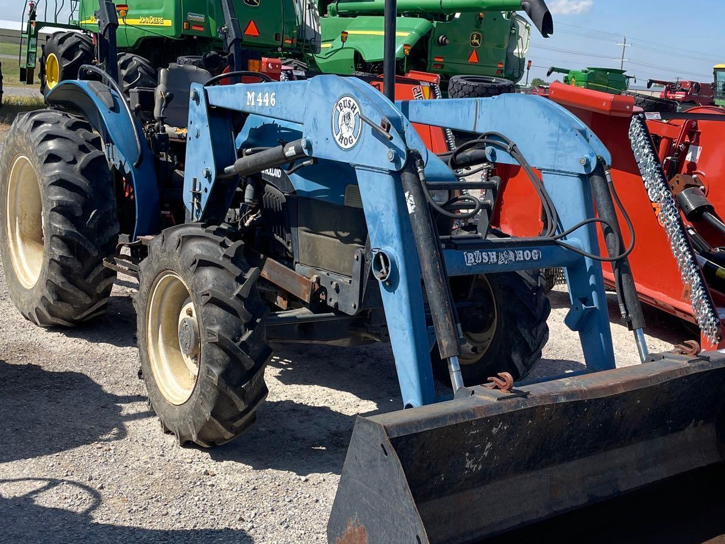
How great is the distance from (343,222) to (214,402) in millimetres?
1050

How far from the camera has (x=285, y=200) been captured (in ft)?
15.3

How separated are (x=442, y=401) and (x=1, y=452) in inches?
84.0

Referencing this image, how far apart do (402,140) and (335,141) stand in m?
0.43

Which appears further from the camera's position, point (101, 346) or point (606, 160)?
point (101, 346)

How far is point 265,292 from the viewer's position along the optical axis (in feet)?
15.8

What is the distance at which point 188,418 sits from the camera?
414cm

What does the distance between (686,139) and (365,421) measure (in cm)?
530

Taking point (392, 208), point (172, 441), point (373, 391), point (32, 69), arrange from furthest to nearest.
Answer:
1. point (32, 69)
2. point (373, 391)
3. point (172, 441)
4. point (392, 208)

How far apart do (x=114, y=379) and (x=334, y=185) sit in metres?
1.79

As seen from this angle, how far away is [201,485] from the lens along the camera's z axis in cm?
397

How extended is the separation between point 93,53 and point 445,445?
28.3 feet

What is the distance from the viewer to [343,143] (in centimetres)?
374

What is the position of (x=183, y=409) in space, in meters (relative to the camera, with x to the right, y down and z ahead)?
(-0.80, 0.62, 4.19)

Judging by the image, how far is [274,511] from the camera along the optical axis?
12.4ft

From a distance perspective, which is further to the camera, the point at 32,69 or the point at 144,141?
the point at 32,69

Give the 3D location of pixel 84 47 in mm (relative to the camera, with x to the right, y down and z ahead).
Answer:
(-2885, -2343, 9912)

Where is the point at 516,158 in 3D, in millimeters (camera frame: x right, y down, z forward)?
(719, -526, 4211)

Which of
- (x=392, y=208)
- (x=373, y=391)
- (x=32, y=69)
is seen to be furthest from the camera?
(x=32, y=69)

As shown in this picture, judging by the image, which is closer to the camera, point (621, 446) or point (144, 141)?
point (621, 446)

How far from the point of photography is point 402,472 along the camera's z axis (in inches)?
108

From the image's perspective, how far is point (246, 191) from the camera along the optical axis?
4.75m

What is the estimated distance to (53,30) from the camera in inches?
465
